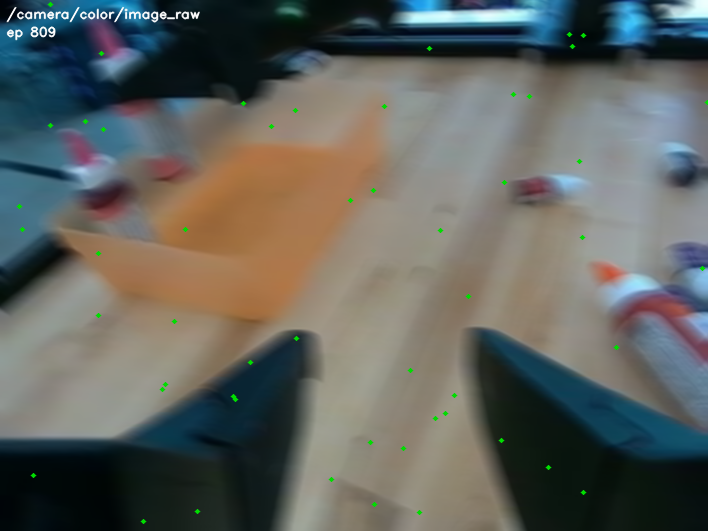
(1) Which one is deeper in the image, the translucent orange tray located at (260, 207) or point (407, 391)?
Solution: The translucent orange tray located at (260, 207)
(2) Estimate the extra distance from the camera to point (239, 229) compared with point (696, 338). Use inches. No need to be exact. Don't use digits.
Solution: Seven inches
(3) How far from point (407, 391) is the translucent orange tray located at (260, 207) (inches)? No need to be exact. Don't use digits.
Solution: Nine inches
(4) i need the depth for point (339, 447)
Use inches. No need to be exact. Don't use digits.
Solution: Ten inches
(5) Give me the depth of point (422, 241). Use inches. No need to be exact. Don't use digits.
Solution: Fourteen inches
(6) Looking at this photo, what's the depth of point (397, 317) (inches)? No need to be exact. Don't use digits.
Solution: Twelve inches
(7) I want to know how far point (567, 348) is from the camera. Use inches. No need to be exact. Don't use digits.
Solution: Eleven inches
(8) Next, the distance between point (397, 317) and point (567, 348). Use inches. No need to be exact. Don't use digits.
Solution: Four inches
